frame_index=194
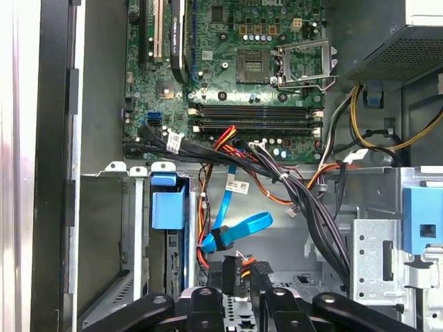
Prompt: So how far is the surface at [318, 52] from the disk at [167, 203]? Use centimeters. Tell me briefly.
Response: Best guess: 27.5 centimeters.

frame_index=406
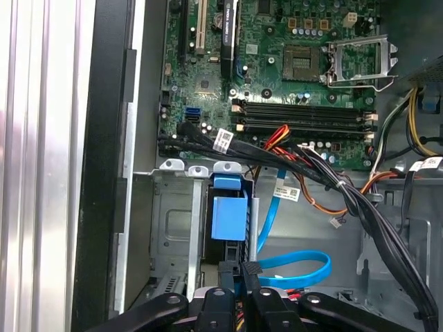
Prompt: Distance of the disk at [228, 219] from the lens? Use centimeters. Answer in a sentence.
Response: The disk at [228, 219] sits about 16.9 centimeters away.

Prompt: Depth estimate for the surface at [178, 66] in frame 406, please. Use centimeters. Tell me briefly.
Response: Approximately 31.5 centimeters.

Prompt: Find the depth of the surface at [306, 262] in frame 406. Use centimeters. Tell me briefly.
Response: Close to 32.3 centimeters.

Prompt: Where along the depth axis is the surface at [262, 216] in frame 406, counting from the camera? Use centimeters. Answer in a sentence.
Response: The camera is 32.2 centimeters from the surface at [262, 216] in frame 406.

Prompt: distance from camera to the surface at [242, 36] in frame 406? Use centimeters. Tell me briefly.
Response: 31.8 centimeters.

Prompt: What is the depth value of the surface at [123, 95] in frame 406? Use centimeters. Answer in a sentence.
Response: It's roughly 15.8 centimeters from the lens.

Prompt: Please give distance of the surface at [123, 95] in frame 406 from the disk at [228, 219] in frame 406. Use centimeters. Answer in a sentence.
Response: It's about 9.6 centimeters.

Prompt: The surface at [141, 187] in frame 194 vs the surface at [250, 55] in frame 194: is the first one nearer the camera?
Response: Yep

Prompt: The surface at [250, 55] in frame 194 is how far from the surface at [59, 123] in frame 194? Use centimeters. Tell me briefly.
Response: Close to 24.2 centimeters.

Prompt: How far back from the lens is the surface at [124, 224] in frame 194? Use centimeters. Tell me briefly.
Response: Around 34.6 centimeters.

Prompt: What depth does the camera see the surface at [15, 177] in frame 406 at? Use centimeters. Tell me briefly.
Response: Somewhere near 33.0 centimeters.

